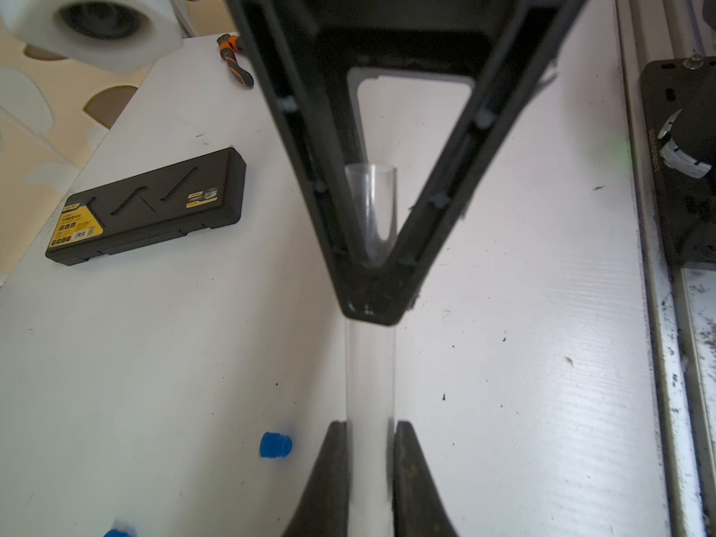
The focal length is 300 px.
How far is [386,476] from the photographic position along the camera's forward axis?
0.294 feet

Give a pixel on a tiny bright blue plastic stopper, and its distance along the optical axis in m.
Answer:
[274, 445], 0.225 m

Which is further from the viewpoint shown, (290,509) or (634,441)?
(290,509)

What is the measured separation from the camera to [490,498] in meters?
0.187

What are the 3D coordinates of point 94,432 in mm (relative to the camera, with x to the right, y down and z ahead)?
(-240, 140, 285)

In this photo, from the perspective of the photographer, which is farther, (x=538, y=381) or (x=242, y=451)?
(x=242, y=451)

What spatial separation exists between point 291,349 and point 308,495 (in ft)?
0.664

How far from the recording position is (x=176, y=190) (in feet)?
1.162

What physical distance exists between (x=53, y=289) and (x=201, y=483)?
0.317 metres

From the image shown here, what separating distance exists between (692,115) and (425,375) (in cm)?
27.0

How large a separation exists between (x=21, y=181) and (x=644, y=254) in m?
0.738

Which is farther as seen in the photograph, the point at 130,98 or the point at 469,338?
the point at 130,98

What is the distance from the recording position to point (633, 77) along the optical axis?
0.279 meters

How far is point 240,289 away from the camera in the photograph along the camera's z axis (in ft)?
0.999

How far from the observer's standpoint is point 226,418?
255mm

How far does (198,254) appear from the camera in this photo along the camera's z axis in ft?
1.112

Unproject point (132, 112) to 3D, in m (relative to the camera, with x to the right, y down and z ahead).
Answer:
(-0.371, -0.242, 0.511)

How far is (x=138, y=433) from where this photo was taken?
272 mm
